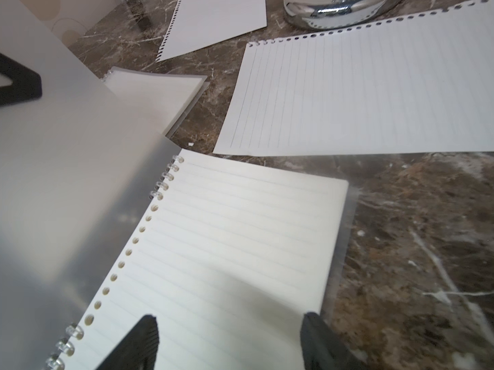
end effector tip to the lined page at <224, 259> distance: 6.3 cm
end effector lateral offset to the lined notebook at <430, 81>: 16.5 cm right
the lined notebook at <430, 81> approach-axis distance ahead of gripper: 14.6 cm
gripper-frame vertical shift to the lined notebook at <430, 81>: 8.3 cm up
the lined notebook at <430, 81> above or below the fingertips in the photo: above
